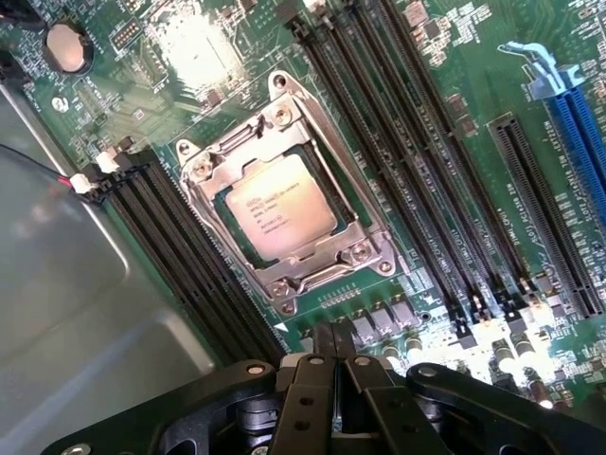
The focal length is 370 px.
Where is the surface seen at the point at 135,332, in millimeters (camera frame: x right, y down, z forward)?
(-86, 52, 192)

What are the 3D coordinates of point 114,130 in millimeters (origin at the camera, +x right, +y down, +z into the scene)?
(-94, -51, 185)

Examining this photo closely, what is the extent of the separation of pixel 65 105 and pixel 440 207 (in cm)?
18.9

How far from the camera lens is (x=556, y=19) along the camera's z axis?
130mm

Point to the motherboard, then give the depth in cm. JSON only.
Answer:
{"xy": [446, 124], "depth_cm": 14.6}

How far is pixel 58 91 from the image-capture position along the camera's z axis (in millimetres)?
185

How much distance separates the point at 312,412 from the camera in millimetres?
81

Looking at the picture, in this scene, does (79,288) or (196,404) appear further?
(79,288)

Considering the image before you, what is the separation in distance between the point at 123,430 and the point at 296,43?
144 millimetres

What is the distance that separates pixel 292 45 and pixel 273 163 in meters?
0.05

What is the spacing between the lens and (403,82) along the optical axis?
0.475 feet

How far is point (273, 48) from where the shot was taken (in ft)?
0.51

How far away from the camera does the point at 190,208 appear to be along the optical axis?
0.19 metres

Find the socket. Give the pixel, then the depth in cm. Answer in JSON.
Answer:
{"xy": [289, 212], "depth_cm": 16.9}

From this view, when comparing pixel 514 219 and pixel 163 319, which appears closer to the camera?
pixel 514 219

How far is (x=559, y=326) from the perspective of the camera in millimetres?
166

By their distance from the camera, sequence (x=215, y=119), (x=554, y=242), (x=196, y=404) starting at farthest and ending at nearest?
(x=215, y=119), (x=554, y=242), (x=196, y=404)

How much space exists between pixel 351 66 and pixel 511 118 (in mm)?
63

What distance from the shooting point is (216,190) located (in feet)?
0.57
